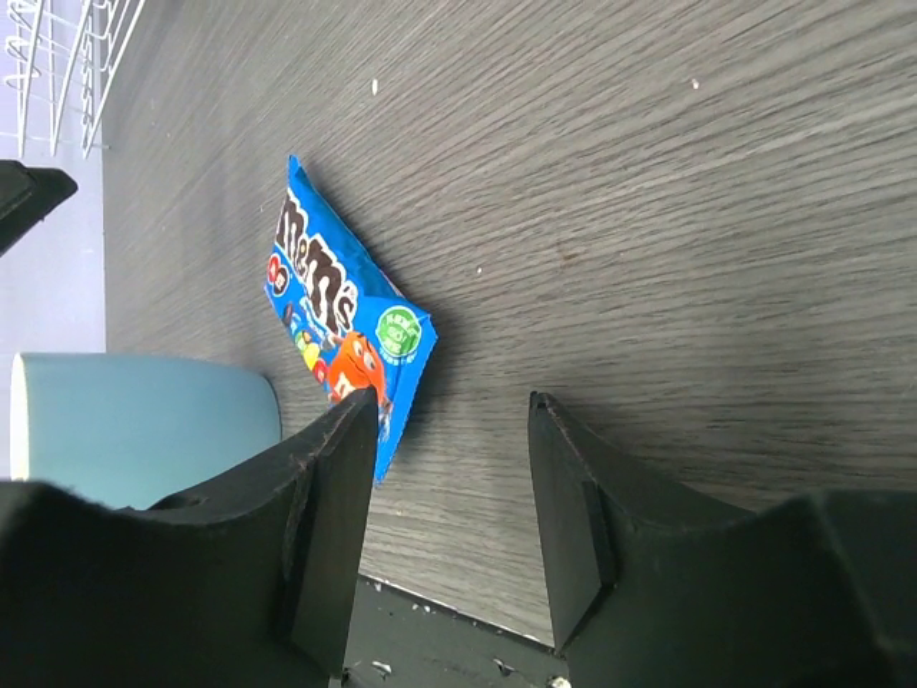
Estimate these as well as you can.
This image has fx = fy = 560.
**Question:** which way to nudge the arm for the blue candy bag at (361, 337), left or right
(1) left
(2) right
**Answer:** (1)

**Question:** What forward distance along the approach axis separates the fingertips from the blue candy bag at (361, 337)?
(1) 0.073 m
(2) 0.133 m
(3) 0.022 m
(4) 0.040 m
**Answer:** (4)

